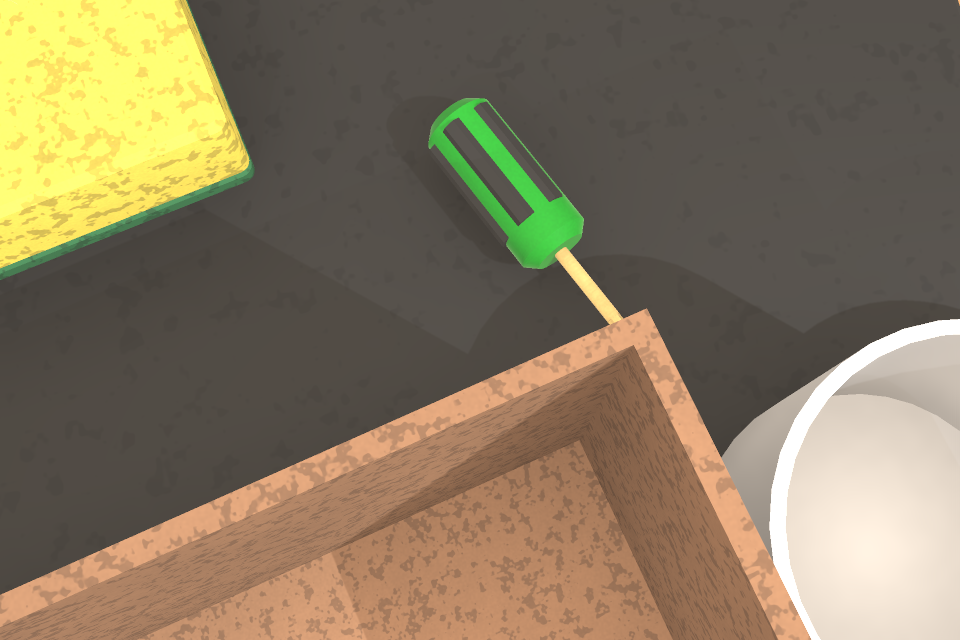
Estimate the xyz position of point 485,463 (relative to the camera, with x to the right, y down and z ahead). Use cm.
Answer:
(0.1, 3.1, 24.0)

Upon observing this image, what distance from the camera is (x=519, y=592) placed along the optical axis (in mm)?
277

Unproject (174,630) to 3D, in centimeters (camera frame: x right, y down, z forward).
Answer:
(-7.5, 7.6, 27.6)

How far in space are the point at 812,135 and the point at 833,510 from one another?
0.102 m

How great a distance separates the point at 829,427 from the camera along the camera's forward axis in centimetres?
28.4

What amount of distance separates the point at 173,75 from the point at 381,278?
7.3 cm

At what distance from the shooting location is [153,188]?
28.6 cm

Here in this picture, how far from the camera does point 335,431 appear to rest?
0.290 metres

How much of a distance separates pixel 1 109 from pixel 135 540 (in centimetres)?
15.0

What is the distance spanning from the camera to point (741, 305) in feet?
0.971

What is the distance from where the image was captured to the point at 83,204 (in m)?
0.278

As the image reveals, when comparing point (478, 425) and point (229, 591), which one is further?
point (229, 591)

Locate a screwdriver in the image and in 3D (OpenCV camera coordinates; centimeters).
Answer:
(511, 191), at (0.8, -3.2, 28.2)

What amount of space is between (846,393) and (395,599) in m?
0.124

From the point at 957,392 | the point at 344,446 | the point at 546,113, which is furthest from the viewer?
the point at 546,113

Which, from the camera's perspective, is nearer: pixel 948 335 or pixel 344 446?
pixel 344 446

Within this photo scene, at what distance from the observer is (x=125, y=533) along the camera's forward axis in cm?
28.5

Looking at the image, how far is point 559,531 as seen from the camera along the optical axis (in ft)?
0.919
